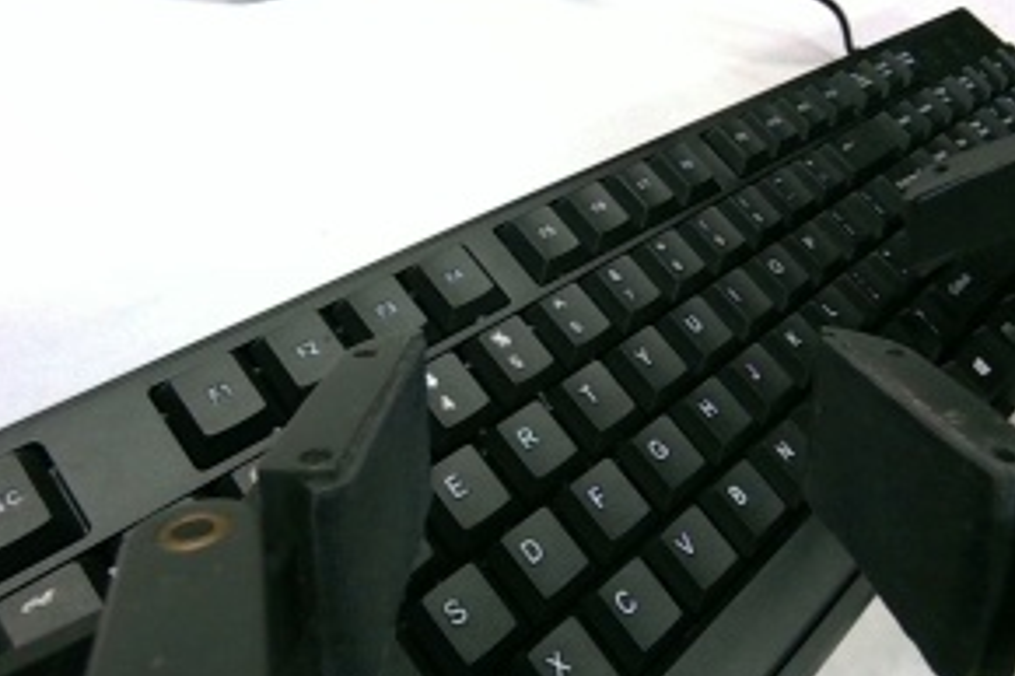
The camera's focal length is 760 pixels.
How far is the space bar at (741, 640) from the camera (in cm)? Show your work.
Real size ≈ 1.5 cm
Endpoints: (719, 620), (773, 670)
Size in pixels = √((773 - 719)² + (670 - 620)²) = 74 px
Distance = focal length × real size / size in pixels = 760 × 1.5 / 74 = 15.4 cm
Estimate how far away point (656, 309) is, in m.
0.192
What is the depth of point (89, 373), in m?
0.159
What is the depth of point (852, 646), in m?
0.180
